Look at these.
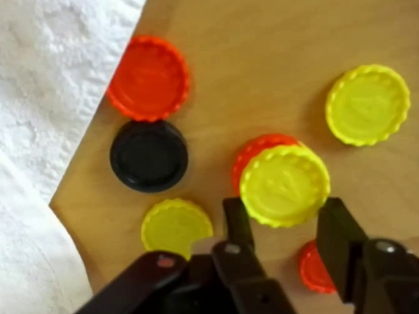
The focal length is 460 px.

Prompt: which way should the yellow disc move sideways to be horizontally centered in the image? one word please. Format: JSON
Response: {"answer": "left"}

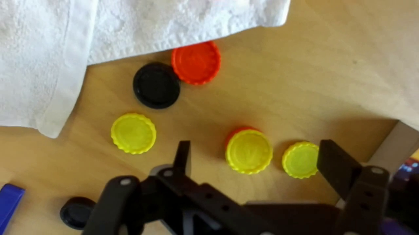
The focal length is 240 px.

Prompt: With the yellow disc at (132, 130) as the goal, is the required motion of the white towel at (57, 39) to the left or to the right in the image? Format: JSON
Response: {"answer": "right"}

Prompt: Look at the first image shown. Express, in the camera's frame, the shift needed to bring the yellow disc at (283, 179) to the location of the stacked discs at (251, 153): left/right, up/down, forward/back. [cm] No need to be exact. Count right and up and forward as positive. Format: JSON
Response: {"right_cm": -1, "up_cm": 1, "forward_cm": 1}

